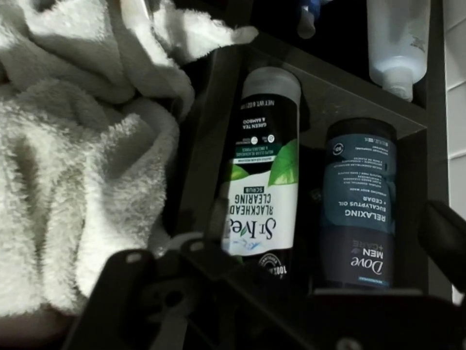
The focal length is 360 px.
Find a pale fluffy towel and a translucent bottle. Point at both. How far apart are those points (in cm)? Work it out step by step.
Pale fluffy towel: at (60, 158), depth ~ 16.6 cm
Translucent bottle: at (399, 17), depth ~ 32.9 cm
Difference in the image plane ~ 26.1 cm
Depth difference = 32.9 - 16.6 = 16.3 cm
Total distance = sqrt(difference in the image plane**2 + depth difference**2) = sqrt(26.1**2 + 16.3**2) = 30.8 cm
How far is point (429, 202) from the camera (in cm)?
15.5
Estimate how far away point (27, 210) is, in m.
0.159
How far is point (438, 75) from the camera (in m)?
0.341
